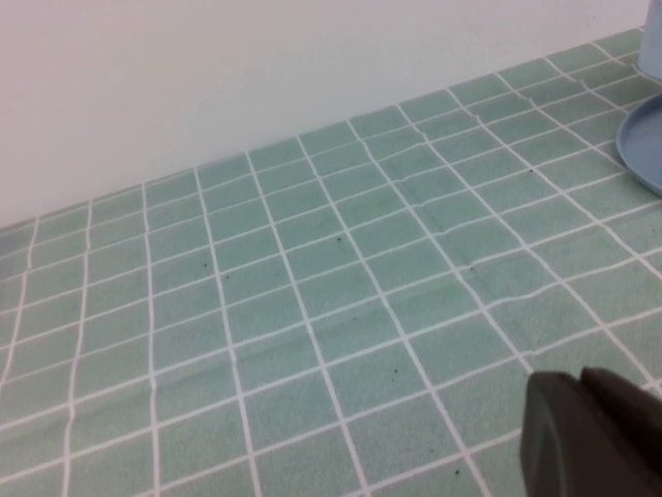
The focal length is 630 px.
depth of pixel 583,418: 0.095 meters
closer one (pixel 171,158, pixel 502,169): pixel 502,169
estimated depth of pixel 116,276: 0.439 meters
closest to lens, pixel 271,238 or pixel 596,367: pixel 596,367
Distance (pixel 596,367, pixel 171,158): 0.370 meters
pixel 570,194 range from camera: 0.399 meters
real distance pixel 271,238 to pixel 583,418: 0.349 meters
